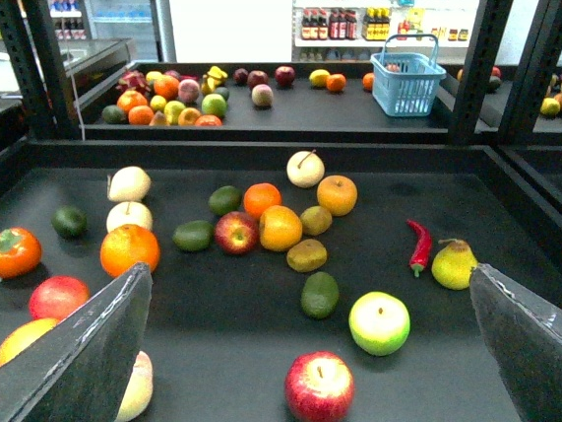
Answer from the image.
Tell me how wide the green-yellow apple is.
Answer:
0.081 m.
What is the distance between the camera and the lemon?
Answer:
0.630 m.
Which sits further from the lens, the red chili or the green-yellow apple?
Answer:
The red chili.
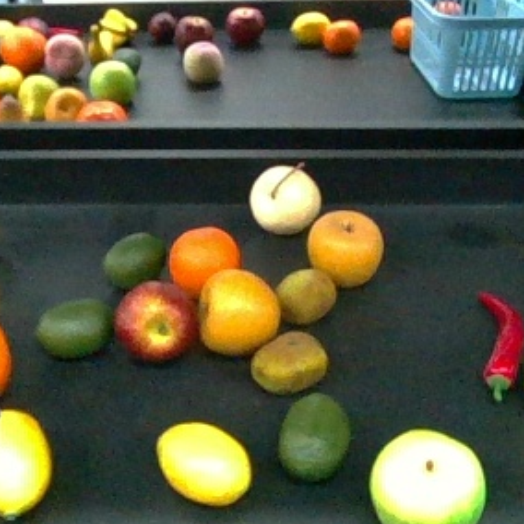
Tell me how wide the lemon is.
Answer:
0.080 m.
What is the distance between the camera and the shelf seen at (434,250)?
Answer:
0.887 m.
